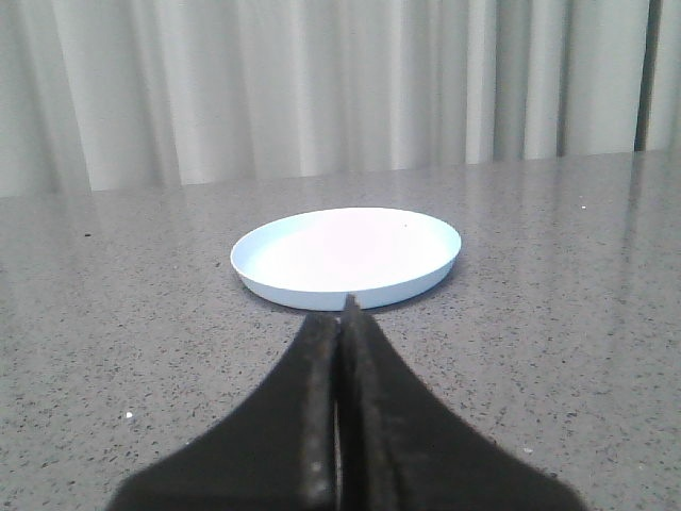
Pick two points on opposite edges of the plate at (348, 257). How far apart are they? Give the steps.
Real size ~ 17.3 cm
Opposite edges: (232, 266), (459, 251)
Apparent size = sqrt((459 - 232)**2 + (266 - 251)**2) = 227 px
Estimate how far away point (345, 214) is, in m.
0.509
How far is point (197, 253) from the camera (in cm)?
48.1
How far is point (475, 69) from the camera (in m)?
0.721
